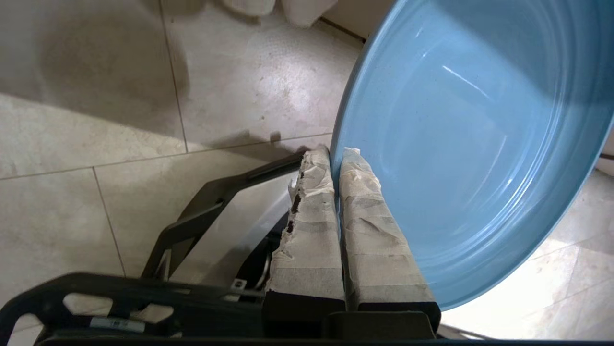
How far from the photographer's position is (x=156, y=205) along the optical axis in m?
0.675

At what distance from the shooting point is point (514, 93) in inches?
7.43

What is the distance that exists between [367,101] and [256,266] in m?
0.504

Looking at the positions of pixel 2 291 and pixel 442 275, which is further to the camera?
pixel 2 291

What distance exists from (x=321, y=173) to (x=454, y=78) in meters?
0.104

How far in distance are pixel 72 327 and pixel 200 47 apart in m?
0.529

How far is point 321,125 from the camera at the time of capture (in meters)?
0.763

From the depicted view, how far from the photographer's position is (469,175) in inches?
7.78

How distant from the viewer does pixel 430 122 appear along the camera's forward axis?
0.176 m

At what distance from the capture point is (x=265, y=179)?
19.86 inches

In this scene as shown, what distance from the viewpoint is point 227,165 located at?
2.315 feet

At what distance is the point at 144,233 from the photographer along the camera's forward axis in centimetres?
68.3

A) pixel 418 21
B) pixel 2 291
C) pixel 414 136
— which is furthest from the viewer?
pixel 2 291

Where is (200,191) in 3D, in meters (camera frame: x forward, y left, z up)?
(0.632, 0.219, -0.030)

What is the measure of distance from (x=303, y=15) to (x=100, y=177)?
0.501 meters

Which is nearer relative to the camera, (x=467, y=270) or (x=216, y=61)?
(x=467, y=270)

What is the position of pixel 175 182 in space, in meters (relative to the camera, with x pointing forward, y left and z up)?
(0.676, 0.290, -0.014)

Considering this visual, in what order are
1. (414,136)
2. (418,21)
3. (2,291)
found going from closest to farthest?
(418,21) → (414,136) → (2,291)

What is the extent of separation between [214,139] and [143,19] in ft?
0.839

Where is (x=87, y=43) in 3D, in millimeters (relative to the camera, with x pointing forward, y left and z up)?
(546, 393, 237)

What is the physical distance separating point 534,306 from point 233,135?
63.18 inches

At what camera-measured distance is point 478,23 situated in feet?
0.529

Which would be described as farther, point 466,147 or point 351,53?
point 351,53
